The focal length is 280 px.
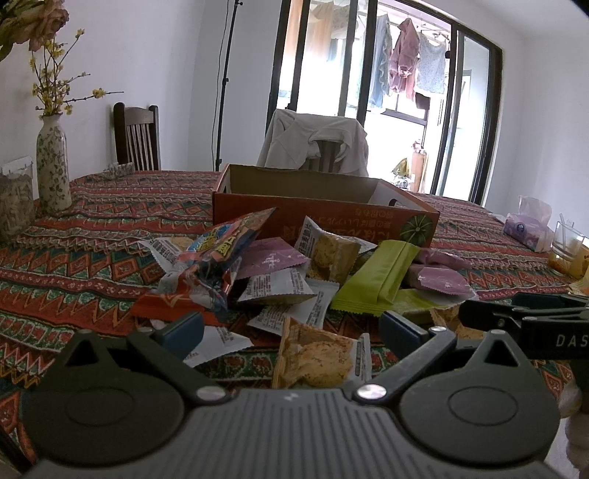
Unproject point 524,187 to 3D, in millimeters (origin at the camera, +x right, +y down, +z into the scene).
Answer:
(2466, -613, 2105)

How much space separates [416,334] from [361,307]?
4.99 inches

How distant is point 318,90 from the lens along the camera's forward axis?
1.996 m

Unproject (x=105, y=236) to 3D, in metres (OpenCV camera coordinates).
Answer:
(-0.270, -0.013, 0.331)

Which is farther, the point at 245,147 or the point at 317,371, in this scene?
the point at 245,147

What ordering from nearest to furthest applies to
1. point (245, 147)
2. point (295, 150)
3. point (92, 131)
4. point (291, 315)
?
point (291, 315)
point (92, 131)
point (295, 150)
point (245, 147)

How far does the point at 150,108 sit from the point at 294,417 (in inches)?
53.90

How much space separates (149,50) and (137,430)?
4.449 ft

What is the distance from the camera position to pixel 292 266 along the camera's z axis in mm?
265

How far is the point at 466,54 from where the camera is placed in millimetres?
2016

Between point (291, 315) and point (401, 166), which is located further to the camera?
point (401, 166)

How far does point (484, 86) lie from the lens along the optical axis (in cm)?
205.7

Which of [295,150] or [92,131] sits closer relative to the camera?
[92,131]

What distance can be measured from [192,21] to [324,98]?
48.18 inches

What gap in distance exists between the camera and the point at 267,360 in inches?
7.45

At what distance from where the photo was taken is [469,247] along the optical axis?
0.459 m

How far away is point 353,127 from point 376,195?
84.9cm

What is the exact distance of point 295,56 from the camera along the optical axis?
70.95 inches

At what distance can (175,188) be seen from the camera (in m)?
0.579

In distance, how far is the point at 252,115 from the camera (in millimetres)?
1882

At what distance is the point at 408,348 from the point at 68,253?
1.260 feet

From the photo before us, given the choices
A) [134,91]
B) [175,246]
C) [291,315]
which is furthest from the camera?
[134,91]

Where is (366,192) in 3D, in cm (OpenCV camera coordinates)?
(16.3, -11.5, 58.4)
